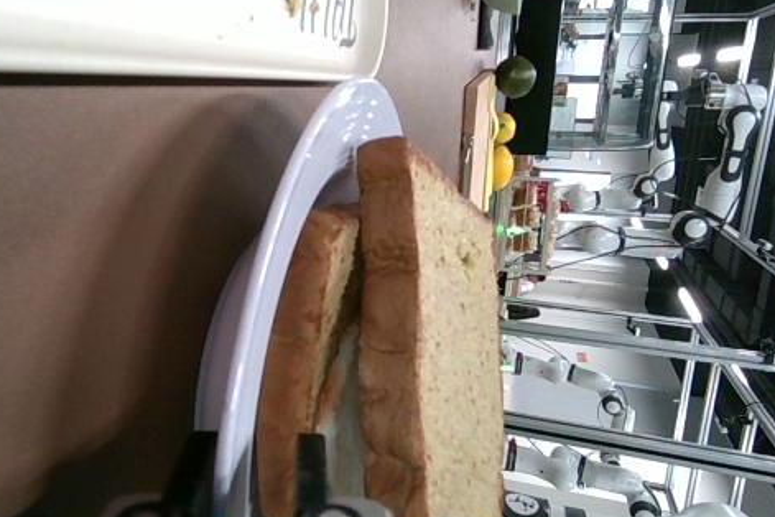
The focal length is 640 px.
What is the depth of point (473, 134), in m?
0.837
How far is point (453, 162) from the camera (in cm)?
75.8
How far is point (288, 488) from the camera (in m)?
0.214
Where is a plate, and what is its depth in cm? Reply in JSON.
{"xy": [356, 112], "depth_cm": 20.5}
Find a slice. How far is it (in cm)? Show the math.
Position in the image: (313, 316)
Edges: (265, 514), (343, 206)
Size in pixels = √((343 - 265)² + (514 - 206)²) = 318 px
True size ≈ 10.7 cm
Depth = focal length × true size / size in pixels = 640 × 10.7 / 318 = 21.5 cm
